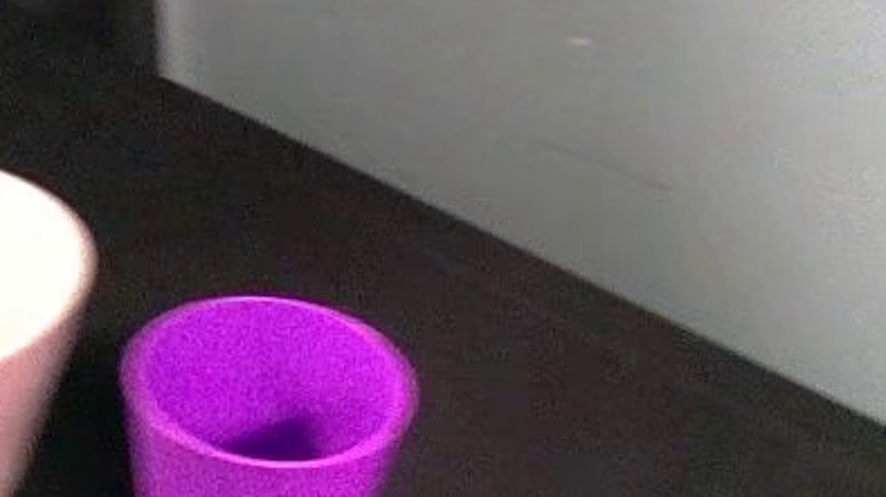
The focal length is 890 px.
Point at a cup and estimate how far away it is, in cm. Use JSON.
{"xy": [266, 403], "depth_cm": 25.1}
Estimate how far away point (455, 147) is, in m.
0.820
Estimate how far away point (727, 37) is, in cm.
64.7
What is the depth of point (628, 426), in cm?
35.7
